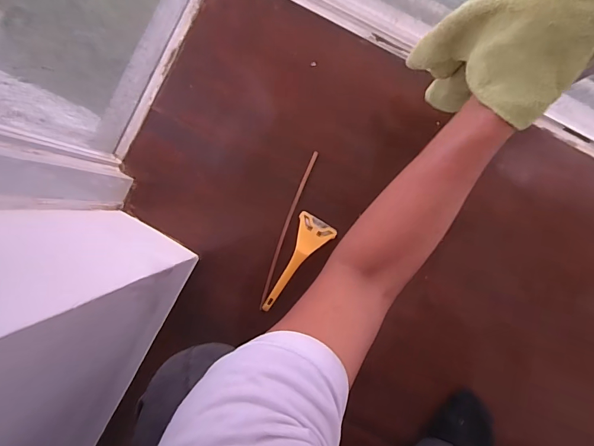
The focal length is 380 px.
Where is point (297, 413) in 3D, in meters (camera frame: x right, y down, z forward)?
(0.000, 0.118, 0.236)

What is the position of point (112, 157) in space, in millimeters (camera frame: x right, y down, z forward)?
(-285, -101, 587)

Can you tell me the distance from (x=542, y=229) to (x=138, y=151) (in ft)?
2.145

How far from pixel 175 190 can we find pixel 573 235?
0.632 metres

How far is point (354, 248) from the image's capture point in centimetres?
34.0

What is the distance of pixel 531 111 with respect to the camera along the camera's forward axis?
0.308m

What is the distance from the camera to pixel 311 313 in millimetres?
310

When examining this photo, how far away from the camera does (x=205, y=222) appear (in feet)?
2.191

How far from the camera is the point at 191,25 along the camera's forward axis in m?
0.588

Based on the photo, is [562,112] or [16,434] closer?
[16,434]

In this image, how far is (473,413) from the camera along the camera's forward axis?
56.7 cm

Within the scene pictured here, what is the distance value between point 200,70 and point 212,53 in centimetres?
3.2

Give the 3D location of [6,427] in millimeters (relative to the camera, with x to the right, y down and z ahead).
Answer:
(-225, 158, 289)

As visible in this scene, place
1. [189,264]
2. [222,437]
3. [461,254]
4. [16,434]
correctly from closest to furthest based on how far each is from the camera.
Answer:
[222,437], [16,434], [189,264], [461,254]

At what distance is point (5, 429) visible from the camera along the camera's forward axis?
288mm

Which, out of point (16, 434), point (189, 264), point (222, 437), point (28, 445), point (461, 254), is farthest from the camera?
point (461, 254)

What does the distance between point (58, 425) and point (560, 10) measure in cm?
57.2

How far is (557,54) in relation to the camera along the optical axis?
0.282 meters

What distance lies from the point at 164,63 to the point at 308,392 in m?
0.537

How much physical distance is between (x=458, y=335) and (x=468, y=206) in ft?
0.762

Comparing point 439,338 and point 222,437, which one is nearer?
point 222,437

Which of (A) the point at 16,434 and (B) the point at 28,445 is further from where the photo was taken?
(B) the point at 28,445

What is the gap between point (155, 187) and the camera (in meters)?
0.618
